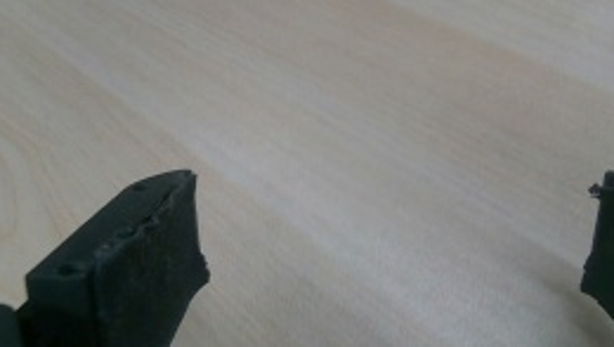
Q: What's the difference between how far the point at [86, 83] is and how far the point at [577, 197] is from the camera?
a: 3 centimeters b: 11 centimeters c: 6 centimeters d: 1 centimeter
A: c: 6 centimeters
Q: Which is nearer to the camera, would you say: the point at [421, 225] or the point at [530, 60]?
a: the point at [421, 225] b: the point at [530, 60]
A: a: the point at [421, 225]
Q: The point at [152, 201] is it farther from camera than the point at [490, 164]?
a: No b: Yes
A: a: No
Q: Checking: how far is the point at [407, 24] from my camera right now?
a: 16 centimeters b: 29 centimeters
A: a: 16 centimeters
